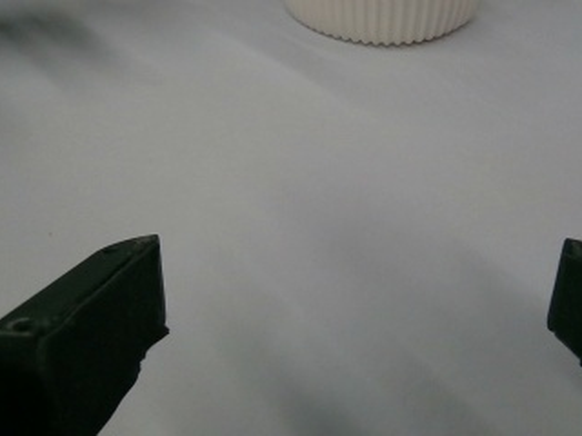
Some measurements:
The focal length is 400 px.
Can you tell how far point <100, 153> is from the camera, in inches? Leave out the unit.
8.6
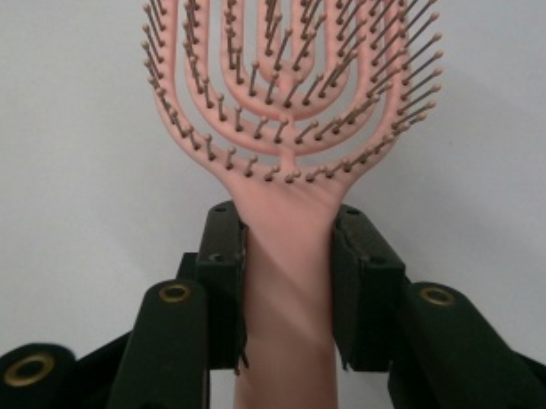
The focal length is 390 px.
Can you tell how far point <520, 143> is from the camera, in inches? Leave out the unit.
7.4
